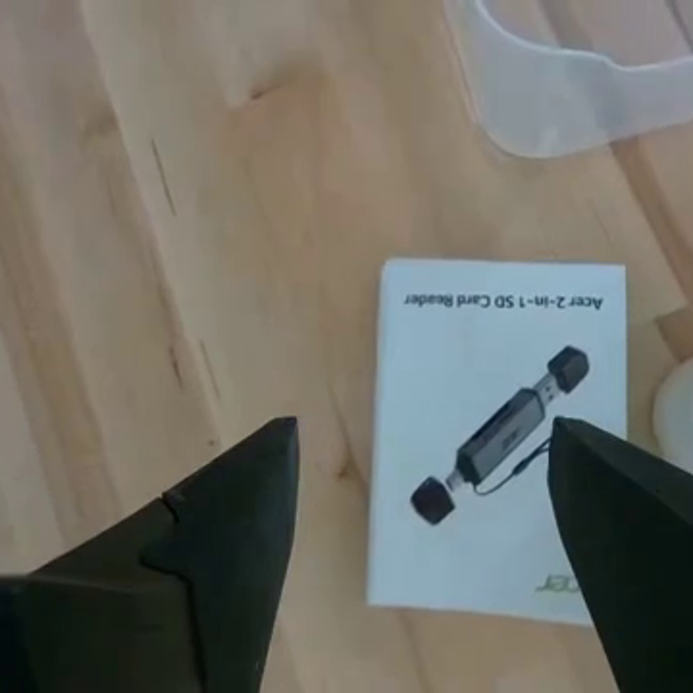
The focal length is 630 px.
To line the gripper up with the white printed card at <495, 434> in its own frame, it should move 29 mm right and 45 mm down.
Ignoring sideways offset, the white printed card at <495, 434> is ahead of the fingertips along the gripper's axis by 90 mm.
